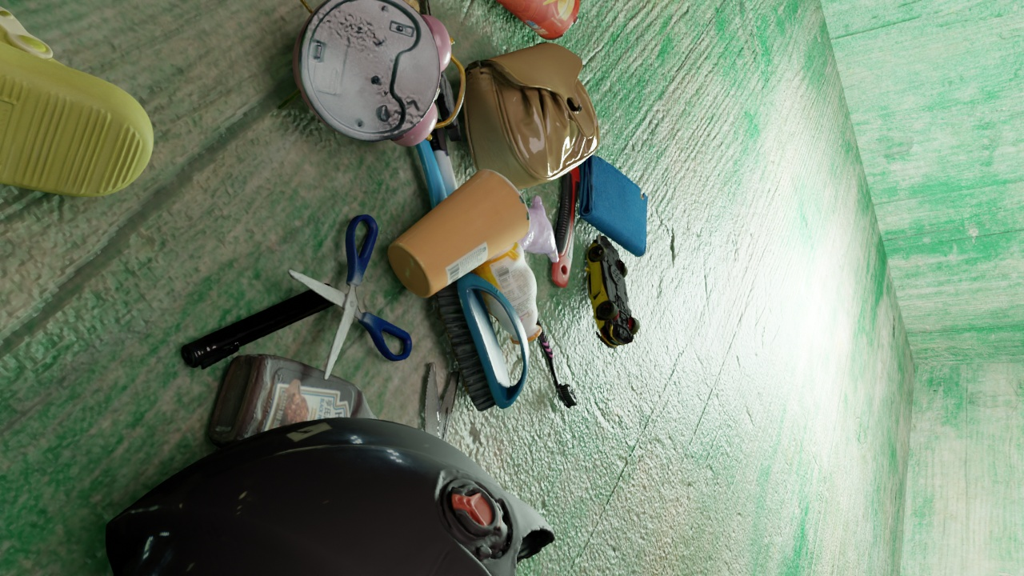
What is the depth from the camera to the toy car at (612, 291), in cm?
95.0
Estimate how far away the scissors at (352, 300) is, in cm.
61.0
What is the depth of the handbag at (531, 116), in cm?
81.3
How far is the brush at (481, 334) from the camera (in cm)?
71.5
